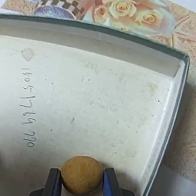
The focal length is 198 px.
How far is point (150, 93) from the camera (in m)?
0.129
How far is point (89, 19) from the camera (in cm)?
14.8
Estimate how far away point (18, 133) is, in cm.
14.8
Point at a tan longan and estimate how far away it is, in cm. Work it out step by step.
Location: (82, 174)
Opposite edges: (61, 175), (102, 175)
Apparent size = 102 − 61 = 41 px
Actual size ≈ 2.5 cm
Distance from the camera = focal length × actual size ÷ apparent size = 198 × 2.5 ÷ 41 = 12.1 cm
